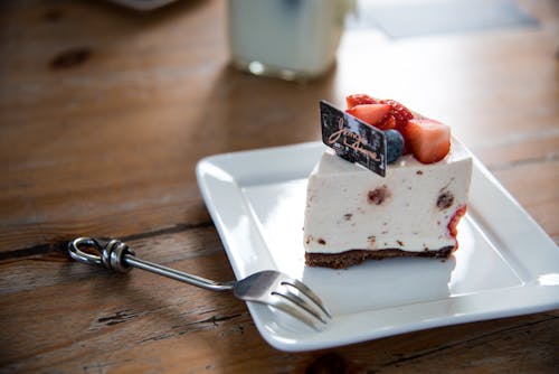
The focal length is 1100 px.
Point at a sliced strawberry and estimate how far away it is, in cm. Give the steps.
Position in the image: (372, 114)
Edge pixels: (348, 109), (392, 121)
Apparent span = √((392 - 348)² + (121 - 109)²) = 46 px
Actual span ≈ 2.5 cm
Distance = focal length · actual span / apparent span = 1100 · 2.5 / 46 = 59.8 cm
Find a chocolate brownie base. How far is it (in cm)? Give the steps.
Position in the image: (368, 254)
Edge pixels: (305, 260), (452, 251)
Apparent span = √((452 - 305)² + (260 - 251)²) = 147 px
Actual span ≈ 8.1 cm
Distance = focal length · actual span / apparent span = 1100 · 8.1 / 147 = 60.6 cm
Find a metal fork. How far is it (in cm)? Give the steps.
Position in the image: (243, 289)
Edge pixels: (68, 244), (328, 311)
Apparent span = √((328 - 68)² + (311 - 244)²) = 268 px
Actual span ≈ 13.7 cm
Distance = focal length · actual span / apparent span = 1100 · 13.7 / 268 = 56.2 cm
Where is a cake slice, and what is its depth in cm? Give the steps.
Position in the image: (385, 206)
Edge pixels: (304, 228), (467, 186)
Apparent span = √((467 - 304)² + (228 - 186)²) = 168 px
Actual span ≈ 9.2 cm
Distance = focal length · actual span / apparent span = 1100 · 9.2 / 168 = 60.2 cm
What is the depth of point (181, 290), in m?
0.590
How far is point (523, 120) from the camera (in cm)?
76.6
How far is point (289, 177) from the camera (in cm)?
67.2
